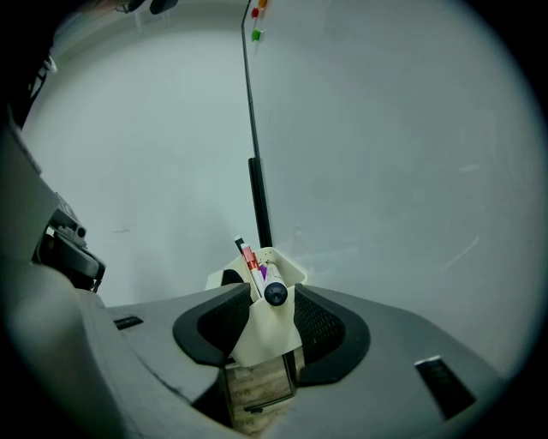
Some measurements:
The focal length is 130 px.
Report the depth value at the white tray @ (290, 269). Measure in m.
0.152
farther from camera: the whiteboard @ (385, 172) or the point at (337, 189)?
point at (337, 189)
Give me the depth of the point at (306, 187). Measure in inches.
4.0
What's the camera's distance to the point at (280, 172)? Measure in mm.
143
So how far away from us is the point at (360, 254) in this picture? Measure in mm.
62
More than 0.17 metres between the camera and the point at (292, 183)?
no
